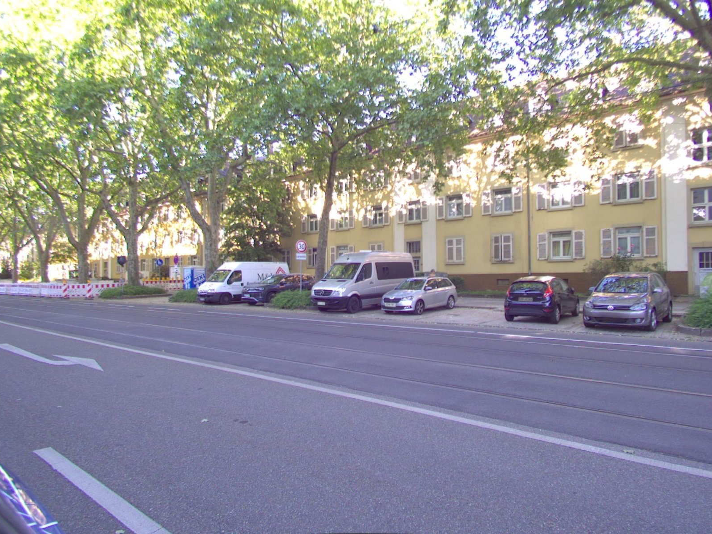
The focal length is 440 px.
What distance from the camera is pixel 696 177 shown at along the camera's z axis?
21532 millimetres

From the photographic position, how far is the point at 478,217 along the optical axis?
95.0 feet

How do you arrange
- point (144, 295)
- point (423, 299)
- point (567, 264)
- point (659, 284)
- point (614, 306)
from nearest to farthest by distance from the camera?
point (614, 306)
point (659, 284)
point (423, 299)
point (567, 264)
point (144, 295)

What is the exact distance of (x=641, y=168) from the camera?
2318 cm

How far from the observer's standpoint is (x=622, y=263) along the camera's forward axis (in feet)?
76.7

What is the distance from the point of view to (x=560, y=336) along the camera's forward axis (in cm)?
1063

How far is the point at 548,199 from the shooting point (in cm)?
2621

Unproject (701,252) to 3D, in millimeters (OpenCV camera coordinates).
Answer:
(16992, -688, 21448)

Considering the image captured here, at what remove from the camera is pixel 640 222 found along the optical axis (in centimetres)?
2316

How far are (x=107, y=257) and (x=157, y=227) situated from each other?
1504cm

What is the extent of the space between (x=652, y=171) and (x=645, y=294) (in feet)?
46.9

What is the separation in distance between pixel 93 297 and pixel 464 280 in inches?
1142

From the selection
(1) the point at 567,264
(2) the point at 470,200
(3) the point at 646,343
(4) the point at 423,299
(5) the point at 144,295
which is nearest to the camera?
(3) the point at 646,343

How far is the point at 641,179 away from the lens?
23211mm

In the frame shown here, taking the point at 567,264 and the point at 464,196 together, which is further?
the point at 464,196

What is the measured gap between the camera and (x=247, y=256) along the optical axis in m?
38.5

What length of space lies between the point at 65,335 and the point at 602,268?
22772mm

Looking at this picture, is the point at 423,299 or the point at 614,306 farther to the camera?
the point at 423,299

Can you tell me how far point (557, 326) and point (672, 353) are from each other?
18.7 feet

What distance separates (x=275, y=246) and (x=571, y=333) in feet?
101

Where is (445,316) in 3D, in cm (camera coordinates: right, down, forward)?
(354, 188, 1740)

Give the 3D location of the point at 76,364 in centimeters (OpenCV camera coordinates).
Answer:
(-473, 160, 762)

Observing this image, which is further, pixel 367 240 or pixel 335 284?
pixel 367 240
